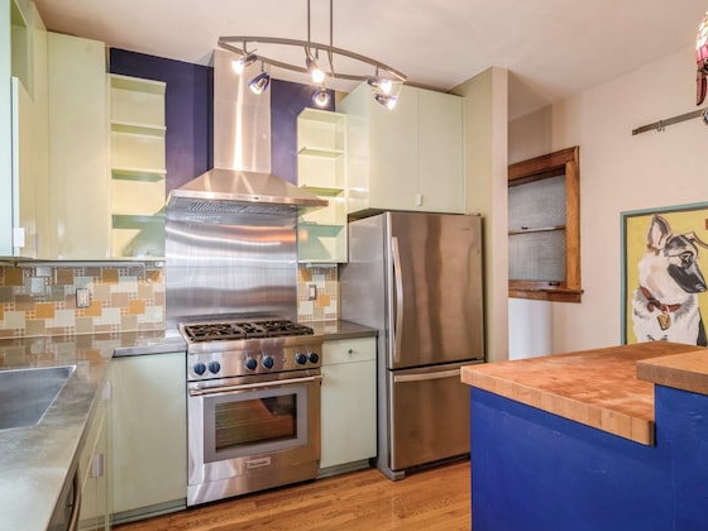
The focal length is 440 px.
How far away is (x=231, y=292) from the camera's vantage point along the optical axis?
3050 millimetres

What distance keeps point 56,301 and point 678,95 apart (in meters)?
4.04

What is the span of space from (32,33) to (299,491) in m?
2.79

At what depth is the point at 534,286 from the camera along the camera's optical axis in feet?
12.6

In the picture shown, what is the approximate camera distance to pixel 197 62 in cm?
288

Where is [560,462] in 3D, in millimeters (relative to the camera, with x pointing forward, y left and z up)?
(1175, -552, -525)

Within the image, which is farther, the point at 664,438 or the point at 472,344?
the point at 472,344

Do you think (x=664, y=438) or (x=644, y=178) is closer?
(x=664, y=438)

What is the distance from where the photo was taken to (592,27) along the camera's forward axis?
2469 mm

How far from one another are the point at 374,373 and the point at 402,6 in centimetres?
213

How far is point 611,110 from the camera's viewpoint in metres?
3.17

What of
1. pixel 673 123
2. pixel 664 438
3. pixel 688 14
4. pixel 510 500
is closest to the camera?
pixel 664 438

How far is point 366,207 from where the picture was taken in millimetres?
3017

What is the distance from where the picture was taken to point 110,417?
2.17 meters

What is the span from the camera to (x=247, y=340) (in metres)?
2.42

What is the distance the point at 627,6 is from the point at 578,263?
178 centimetres

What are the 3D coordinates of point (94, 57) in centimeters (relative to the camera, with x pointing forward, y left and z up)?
(240, 144, 115)

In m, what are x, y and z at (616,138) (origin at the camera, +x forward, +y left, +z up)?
(3.15, -1.88, 0.91)

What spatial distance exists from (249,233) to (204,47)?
1205 mm

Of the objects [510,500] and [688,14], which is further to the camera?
[688,14]

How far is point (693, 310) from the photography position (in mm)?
2666

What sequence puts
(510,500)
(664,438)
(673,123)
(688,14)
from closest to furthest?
(664,438), (510,500), (688,14), (673,123)

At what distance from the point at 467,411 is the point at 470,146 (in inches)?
74.1
